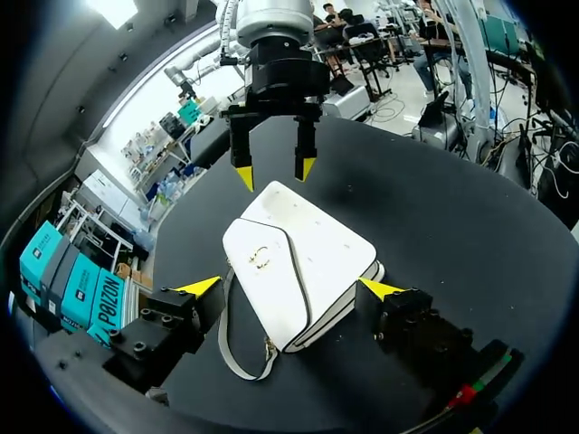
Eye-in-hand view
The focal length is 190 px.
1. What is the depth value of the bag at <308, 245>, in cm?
Roughly 19.3 cm from the viewpoint.
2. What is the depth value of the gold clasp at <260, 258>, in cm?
Roughly 21.8 cm from the viewpoint.
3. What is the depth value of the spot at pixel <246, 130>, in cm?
Roughly 20.4 cm from the viewpoint.
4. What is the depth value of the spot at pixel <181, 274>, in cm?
Roughly 39.1 cm from the viewpoint.
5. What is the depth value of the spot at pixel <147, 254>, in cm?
Roughly 281.7 cm from the viewpoint.
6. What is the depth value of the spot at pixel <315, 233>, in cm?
Roughly 19.7 cm from the viewpoint.
